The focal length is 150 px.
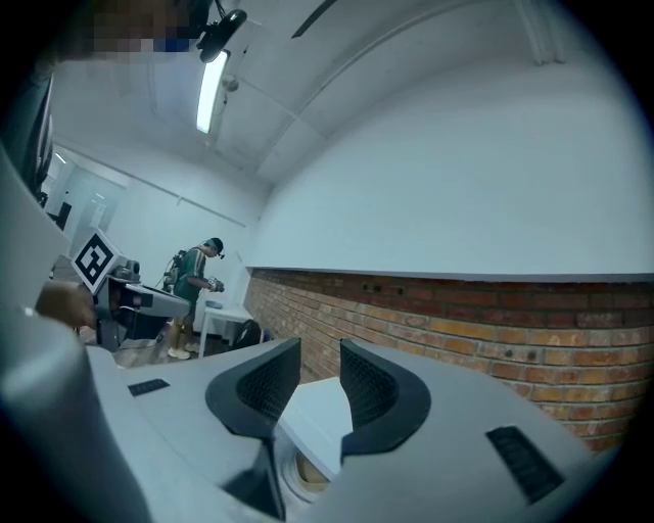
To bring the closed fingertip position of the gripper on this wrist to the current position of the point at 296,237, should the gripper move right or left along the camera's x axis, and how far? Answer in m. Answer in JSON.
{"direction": "left", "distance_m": 0.246}

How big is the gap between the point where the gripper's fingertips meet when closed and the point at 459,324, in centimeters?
60.9

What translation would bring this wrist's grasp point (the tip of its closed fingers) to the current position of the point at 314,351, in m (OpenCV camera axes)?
(-0.072, 0.529, 0.803)

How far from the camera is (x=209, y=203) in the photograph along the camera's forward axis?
216.8 centimetres

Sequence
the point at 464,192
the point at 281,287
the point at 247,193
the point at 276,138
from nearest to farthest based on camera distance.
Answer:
the point at 464,192 < the point at 281,287 < the point at 276,138 < the point at 247,193

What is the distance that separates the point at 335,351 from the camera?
0.79 meters

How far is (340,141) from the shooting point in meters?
1.34

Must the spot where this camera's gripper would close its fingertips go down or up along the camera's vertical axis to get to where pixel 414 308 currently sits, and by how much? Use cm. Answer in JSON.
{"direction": "down", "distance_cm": 14.6}

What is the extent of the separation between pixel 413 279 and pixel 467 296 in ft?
0.76

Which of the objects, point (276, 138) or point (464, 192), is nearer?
point (464, 192)

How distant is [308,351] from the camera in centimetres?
94.8

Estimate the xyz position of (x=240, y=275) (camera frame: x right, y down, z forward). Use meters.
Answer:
(-1.477, 0.236, 2.452)

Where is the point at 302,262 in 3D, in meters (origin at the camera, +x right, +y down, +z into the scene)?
(-0.169, 0.003, 1.096)

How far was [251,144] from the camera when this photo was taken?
1.99 m

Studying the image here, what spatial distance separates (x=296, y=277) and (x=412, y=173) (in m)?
1.15

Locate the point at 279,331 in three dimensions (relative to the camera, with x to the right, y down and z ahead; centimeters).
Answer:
(-42.5, 63.2, 129.3)

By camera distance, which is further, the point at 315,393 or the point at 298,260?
the point at 298,260

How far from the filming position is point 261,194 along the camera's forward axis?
8.865ft

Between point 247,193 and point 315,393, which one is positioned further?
point 247,193

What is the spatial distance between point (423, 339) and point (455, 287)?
9.28 inches

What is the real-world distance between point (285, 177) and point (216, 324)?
285.5 cm

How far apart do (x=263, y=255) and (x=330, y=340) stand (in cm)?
139.7

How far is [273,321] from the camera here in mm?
1430

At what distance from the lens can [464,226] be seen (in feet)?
1.36

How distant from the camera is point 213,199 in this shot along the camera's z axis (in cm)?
219.3

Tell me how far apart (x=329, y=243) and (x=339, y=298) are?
1.118 feet

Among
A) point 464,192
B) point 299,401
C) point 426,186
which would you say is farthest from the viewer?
point 426,186
